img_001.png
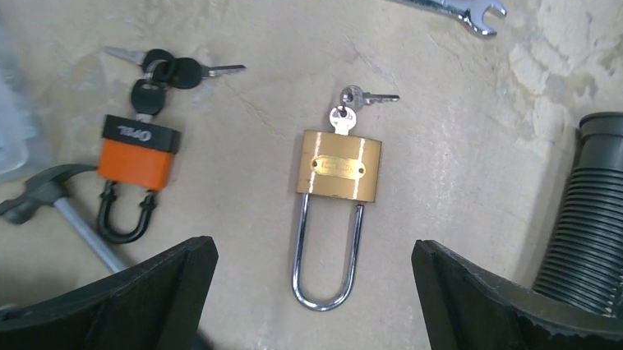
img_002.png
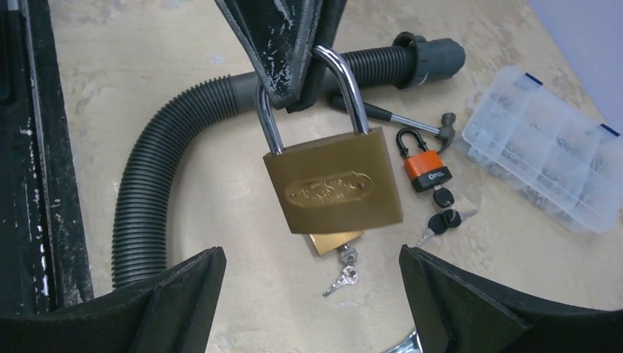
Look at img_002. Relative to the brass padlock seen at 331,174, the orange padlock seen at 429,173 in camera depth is farther.
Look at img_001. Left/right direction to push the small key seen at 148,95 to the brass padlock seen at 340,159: right.
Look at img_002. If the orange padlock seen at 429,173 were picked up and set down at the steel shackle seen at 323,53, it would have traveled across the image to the left.
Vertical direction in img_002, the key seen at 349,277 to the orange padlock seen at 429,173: up.
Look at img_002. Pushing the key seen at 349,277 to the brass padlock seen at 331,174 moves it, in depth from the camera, closer
